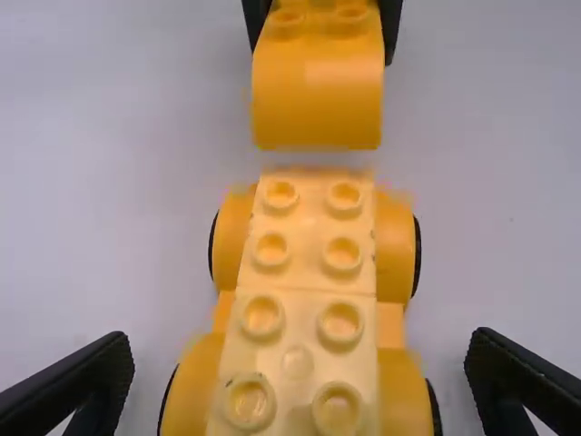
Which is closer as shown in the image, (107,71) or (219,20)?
(107,71)

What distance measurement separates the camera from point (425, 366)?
0.350 feet

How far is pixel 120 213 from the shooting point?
0.477ft

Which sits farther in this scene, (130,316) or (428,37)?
(428,37)

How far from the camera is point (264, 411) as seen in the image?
0.065m

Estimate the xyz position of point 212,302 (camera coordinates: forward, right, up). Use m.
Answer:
(0.122, -0.029, -0.028)

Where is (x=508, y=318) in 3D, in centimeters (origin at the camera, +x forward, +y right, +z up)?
(11.3, 6.8, -3.1)

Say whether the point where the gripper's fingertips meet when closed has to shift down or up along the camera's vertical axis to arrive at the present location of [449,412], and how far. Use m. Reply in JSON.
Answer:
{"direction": "down", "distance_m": 0.020}

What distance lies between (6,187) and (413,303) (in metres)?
0.178

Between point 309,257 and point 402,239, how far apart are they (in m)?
0.028

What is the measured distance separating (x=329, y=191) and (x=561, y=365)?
0.288 feet

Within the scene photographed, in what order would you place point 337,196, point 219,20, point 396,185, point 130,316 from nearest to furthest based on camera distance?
point 337,196 → point 130,316 → point 396,185 → point 219,20

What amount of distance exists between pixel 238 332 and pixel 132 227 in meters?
0.087

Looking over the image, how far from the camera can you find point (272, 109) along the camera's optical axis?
8.7 cm

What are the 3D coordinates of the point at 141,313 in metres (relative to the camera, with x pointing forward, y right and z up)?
(0.121, -0.054, -0.032)

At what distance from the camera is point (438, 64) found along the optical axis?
0.634ft

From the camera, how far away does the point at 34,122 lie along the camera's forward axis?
182 millimetres

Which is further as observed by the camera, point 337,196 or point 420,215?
point 420,215

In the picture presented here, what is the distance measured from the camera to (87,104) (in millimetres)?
189

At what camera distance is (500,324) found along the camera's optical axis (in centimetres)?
11.3

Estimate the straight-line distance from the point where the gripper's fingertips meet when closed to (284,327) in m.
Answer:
0.023

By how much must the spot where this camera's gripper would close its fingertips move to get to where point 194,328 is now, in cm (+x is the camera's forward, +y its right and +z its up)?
(2.2, -3.5, -0.1)

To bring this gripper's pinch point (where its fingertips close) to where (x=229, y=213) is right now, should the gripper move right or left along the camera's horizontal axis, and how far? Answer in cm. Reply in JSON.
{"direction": "left", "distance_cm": 2.0}

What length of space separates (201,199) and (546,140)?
15.4 centimetres

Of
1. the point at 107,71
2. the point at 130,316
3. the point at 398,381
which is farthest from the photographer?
the point at 107,71

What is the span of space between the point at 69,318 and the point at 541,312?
6.22 inches

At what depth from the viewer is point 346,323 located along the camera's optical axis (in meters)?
0.076
